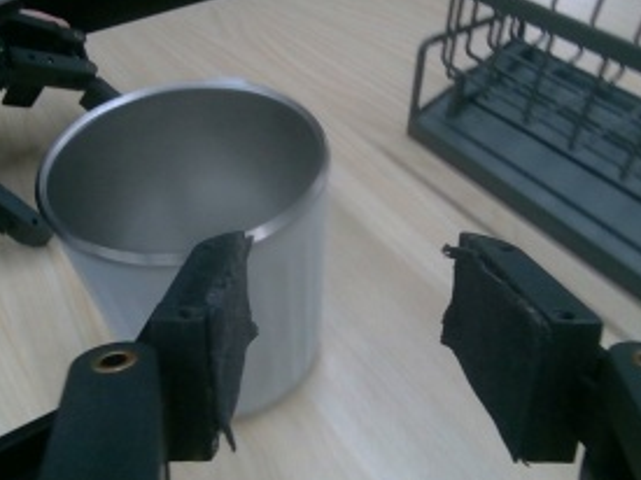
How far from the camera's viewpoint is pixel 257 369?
0.584 ft

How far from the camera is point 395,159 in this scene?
31.2cm

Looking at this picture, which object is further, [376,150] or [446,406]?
[376,150]

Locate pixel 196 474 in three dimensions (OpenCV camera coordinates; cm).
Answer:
(-4.6, 8.7, 18.7)

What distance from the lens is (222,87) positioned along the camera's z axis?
0.180 metres

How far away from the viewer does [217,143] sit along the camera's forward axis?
0.192m

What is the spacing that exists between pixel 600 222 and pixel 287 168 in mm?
163

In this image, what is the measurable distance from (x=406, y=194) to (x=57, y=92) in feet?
0.887

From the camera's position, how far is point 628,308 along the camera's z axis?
0.238m

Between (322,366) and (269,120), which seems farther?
(322,366)

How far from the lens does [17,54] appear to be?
26.7 centimetres

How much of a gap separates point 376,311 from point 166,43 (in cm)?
31.2

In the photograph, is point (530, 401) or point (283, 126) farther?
point (283, 126)

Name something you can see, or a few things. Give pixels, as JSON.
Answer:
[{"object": "wire basket", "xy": [628, 106]}]

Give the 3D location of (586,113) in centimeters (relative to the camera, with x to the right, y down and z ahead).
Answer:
(12.0, -5.8, 23.2)

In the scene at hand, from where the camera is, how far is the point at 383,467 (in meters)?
0.189

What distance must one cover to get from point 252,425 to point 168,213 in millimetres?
90

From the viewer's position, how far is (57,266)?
25.4 cm
